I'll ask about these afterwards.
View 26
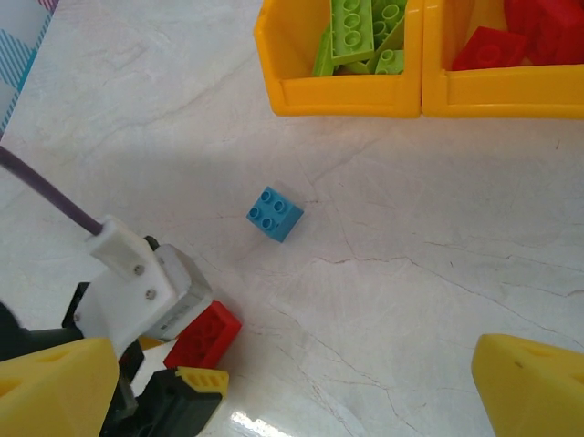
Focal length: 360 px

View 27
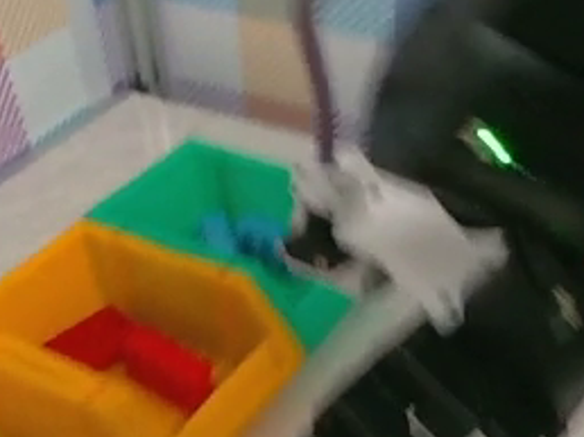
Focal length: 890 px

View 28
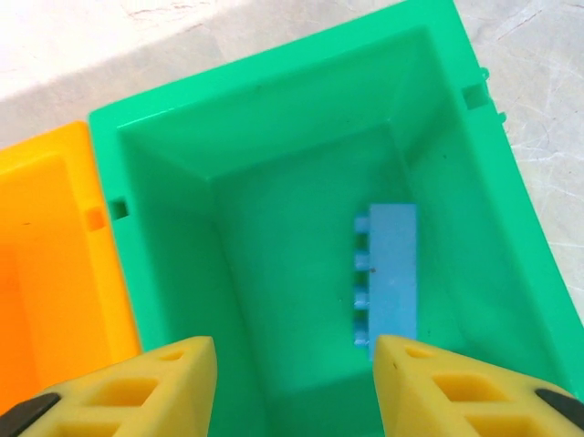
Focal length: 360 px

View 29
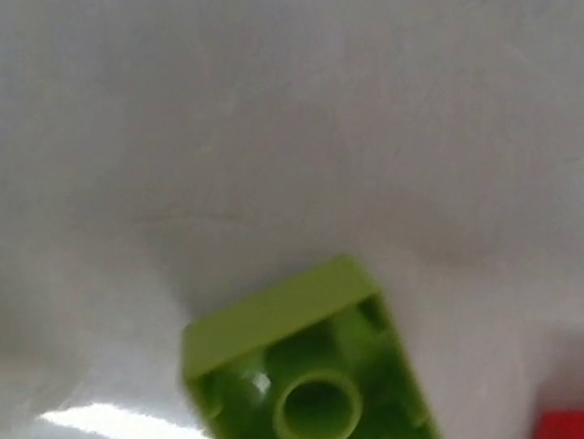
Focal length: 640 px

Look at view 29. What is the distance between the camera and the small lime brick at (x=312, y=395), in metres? 0.102 metres.
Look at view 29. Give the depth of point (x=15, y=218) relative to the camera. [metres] 0.106 metres.
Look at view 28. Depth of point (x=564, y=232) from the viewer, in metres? 0.166 metres.
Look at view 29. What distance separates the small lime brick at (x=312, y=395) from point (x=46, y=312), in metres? 0.048 metres.
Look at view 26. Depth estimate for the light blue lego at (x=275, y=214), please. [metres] 0.282 metres.
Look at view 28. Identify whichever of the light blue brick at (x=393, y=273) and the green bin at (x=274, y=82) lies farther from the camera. The light blue brick.
